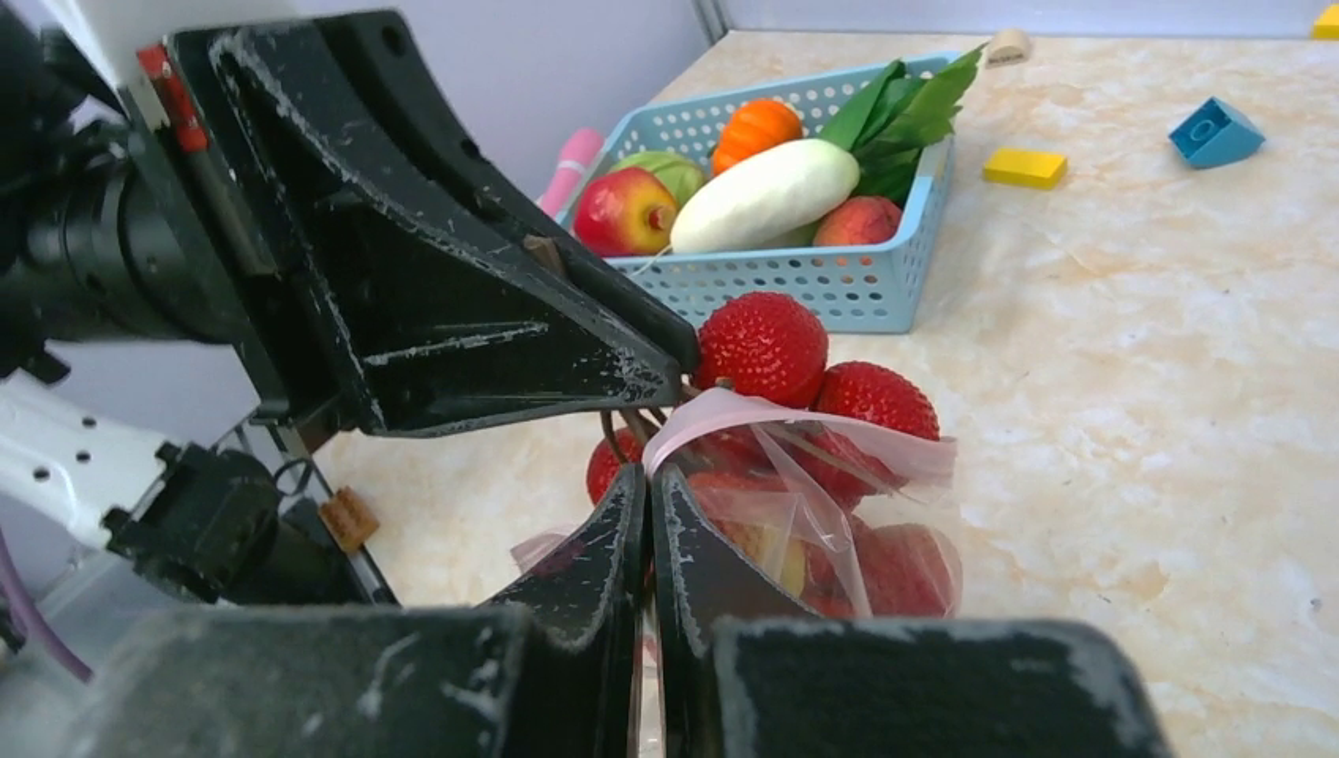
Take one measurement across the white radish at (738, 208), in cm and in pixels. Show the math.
True size ≈ 12.7 cm
Edge pixels: (671, 238), (853, 157)
Size in pixels = sqrt((853 - 671)^2 + (238 - 157)^2) = 199 px
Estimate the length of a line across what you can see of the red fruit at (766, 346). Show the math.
True size ≈ 3.4 cm
Edge pixels: (700, 332), (827, 359)
Size in pixels = sqrt((827 - 700)^2 + (359 - 332)^2) = 130 px
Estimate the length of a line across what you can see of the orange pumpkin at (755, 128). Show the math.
True size ≈ 6.3 cm
Edge pixels: (717, 146), (793, 111)
Size in pixels = sqrt((793 - 717)^2 + (146 - 111)^2) = 84 px
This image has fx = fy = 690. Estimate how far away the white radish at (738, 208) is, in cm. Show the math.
Depth = focal length * true size / size in pixels = 690 * 12.7 / 199 = 44.0 cm
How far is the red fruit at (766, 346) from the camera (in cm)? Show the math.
Depth = focal length * true size / size in pixels = 690 * 3.4 / 130 = 18.0 cm
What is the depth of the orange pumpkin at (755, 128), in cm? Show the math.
Depth = focal length * true size / size in pixels = 690 * 6.3 / 84 = 51.8 cm
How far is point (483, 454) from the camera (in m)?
0.547
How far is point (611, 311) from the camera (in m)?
0.176
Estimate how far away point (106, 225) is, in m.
0.174
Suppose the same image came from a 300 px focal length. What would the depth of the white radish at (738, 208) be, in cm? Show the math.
Depth = focal length * true size / size in pixels = 300 * 12.7 / 199 = 19.1 cm
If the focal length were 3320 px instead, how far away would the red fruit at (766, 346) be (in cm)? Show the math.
Depth = focal length * true size / size in pixels = 3320 * 3.4 / 130 = 86.8 cm
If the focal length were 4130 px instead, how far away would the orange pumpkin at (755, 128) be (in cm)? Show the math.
Depth = focal length * true size / size in pixels = 4130 * 6.3 / 84 = 309.8 cm
